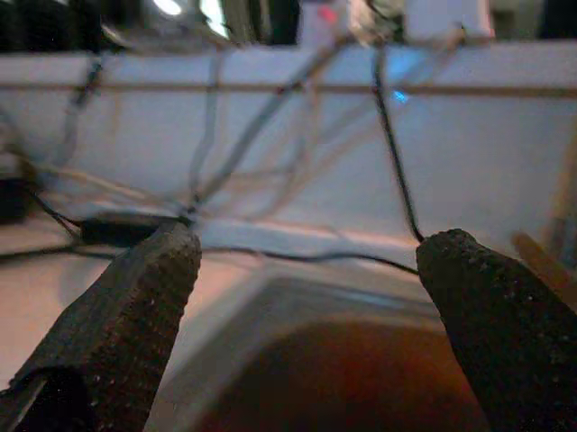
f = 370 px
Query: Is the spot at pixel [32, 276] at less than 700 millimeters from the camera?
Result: Yes.
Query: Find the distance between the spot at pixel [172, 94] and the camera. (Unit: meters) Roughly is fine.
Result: 0.43 meters.
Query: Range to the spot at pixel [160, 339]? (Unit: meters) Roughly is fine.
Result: 0.07 meters.
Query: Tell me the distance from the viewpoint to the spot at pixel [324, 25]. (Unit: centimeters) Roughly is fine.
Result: 40 centimeters.
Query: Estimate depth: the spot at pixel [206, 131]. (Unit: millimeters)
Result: 424 millimeters.
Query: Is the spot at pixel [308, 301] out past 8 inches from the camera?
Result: Yes.
